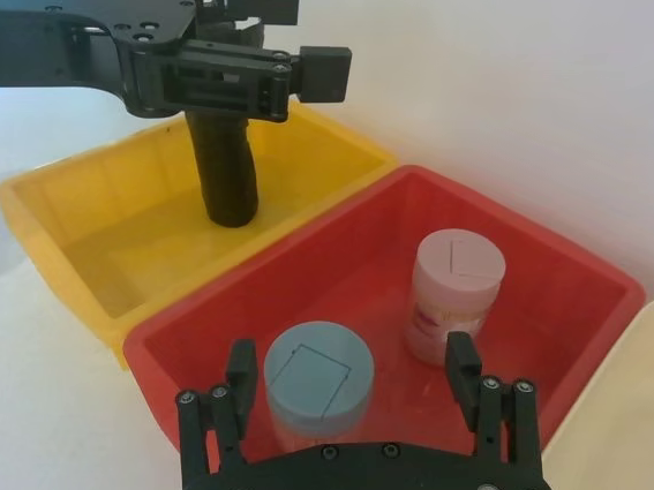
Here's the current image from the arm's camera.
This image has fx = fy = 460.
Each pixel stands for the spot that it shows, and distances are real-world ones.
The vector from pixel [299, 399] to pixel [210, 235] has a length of 219mm.
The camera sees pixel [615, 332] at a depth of 244mm.
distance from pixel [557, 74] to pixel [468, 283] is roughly 157mm
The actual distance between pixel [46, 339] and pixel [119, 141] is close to 158mm.
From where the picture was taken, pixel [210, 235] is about 383mm away.
